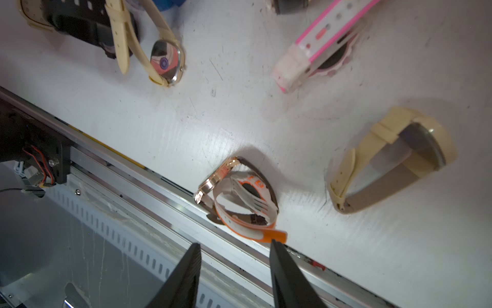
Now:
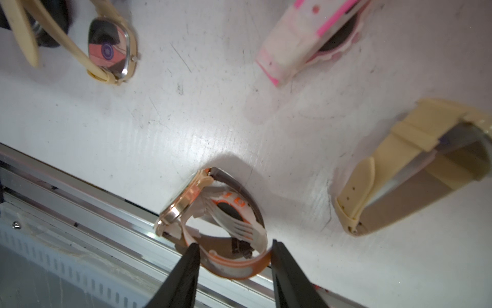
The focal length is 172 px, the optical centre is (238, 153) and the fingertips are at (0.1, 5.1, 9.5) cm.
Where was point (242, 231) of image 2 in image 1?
[260, 207]
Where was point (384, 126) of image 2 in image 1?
[369, 127]
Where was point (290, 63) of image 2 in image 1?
[292, 78]
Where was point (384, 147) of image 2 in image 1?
[364, 141]
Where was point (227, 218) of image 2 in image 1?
[249, 195]
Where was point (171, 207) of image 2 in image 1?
[206, 181]
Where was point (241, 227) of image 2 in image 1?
[259, 203]
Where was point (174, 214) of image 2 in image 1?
[209, 187]
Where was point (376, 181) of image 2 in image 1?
[355, 166]
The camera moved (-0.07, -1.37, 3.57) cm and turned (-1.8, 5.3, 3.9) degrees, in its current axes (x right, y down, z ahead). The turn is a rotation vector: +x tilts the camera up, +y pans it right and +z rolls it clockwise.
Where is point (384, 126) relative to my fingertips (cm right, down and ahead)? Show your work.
Same point in image 1: (369, 127)
Lens distortion: small
With the camera's turn undone = (369, 127) rotated by (1.8, -5.3, -3.9) degrees = (344, 115)
Disparity in x = 344 - 384 = -40 px
Pixels from centre = 344 - 238 = 106 px
Depth = (focal length * move right - pixels from centre * move ahead) / disparity = (172 * (-0.07) - 106 * 3.57) / (-40) = (-12.04 - 378.42) / (-40) = -390.46 / (-40) = 9.8 cm
Right of the camera = (x - centre x) * depth / focal length = (384 - 238) * 9.8 / 172 = 8.3 cm
Down from the camera = (y - centre y) * depth / focal length = (126 - 153) * 9.8 / 172 = -1.5 cm
From the fingertips = (right, down, depth) - fingertips = (8.3, -1.5, 9.8) - (0.1, 5.1, 9.5) = (8.2, -6.6, 0.3) cm
If I closed now, would that point be between the fingertips? no
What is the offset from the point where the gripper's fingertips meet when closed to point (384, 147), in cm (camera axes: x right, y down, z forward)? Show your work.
Same point in image 1: (364, 141)
Lens distortion: small
With the camera's turn undone = (364, 141) rotated by (1.8, -5.3, -3.9) degrees = (340, 129)
Disparity in x = 340 - 384 = -44 px
Pixels from centre = 340 - 238 = 102 px
Depth = (focal length * move right - pixels from centre * move ahead) / disparity = (172 * (-0.07) - 102 * 3.57) / (-44) = (-12.04 - 364.14) / (-44) = -376.18 / (-44) = 8.5 cm
Right of the camera = (x - centre x) * depth / focal length = (384 - 238) * 8.5 / 172 = 7.2 cm
Down from the camera = (y - centre y) * depth / focal length = (147 - 153) * 8.5 / 172 = -0.3 cm
From the fingertips = (right, down, depth) - fingertips = (7.2, -0.3, 8.5) - (0.1, 5.1, 9.5) = (7.1, -5.4, -1.0) cm
If I closed now, would that point be between the fingertips? no
